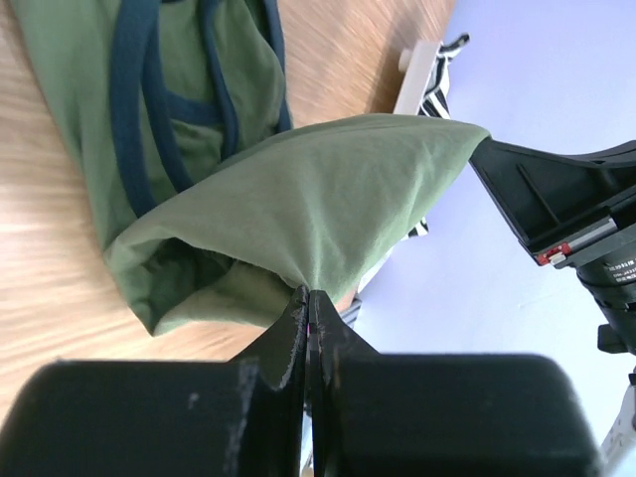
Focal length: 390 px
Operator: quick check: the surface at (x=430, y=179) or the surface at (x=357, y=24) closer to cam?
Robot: That would be the surface at (x=430, y=179).
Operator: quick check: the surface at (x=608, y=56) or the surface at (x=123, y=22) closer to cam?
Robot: That would be the surface at (x=123, y=22).
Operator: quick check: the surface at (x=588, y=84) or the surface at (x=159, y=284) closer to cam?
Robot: That would be the surface at (x=159, y=284).
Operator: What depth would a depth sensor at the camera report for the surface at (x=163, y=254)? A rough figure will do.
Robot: The depth is 11 in.
